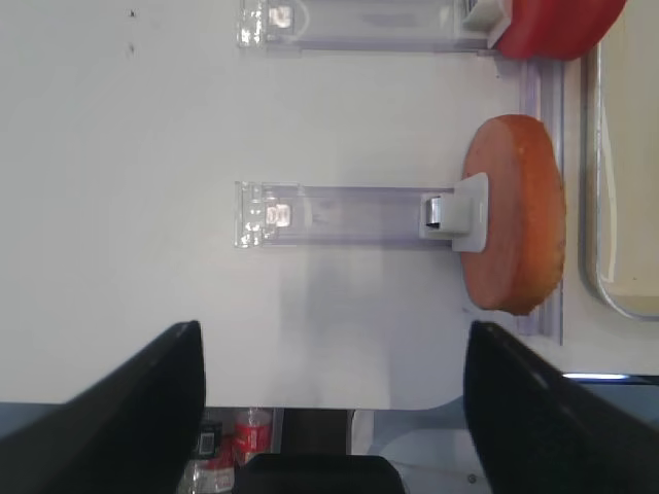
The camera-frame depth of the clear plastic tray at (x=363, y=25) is 29.7 cm.
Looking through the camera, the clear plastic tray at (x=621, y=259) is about 29.6 cm away.
